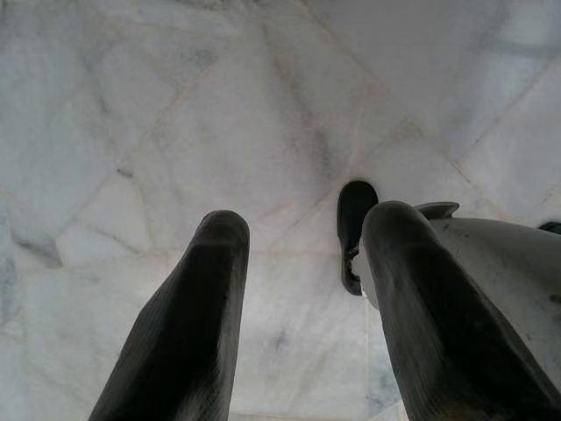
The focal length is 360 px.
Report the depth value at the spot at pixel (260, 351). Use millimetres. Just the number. 652
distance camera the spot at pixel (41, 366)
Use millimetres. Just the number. 701
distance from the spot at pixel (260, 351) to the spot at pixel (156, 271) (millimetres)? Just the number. 240
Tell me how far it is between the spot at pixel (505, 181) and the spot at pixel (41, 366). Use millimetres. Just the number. 922
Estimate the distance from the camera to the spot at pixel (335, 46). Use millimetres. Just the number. 581
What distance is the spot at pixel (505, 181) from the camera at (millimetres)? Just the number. 584
